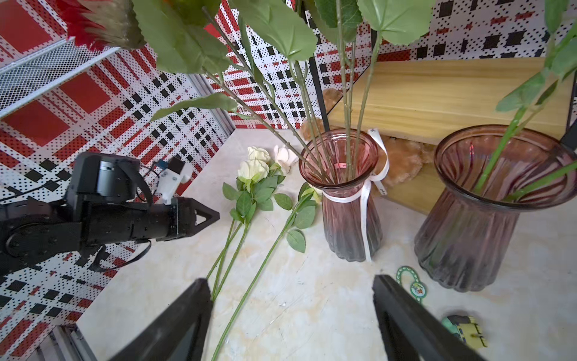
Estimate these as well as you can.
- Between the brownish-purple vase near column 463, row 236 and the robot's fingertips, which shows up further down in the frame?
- the robot's fingertips
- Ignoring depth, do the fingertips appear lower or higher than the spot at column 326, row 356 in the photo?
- higher
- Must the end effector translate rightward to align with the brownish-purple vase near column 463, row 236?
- yes
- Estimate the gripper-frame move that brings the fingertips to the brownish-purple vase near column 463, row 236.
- right: 19.4 cm, then down: 6.9 cm, then forward: 11.5 cm
